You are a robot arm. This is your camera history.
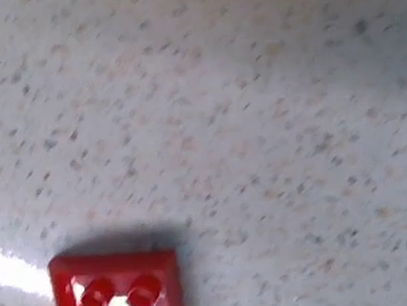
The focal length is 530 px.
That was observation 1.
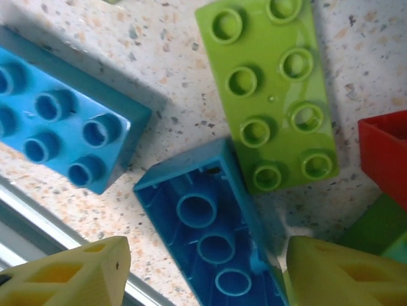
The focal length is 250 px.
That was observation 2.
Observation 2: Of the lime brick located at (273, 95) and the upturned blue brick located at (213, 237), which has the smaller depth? the lime brick
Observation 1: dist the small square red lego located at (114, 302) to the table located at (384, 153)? 0.099 m
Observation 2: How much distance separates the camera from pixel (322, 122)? 0.077 m
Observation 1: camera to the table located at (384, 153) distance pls 0.170 m
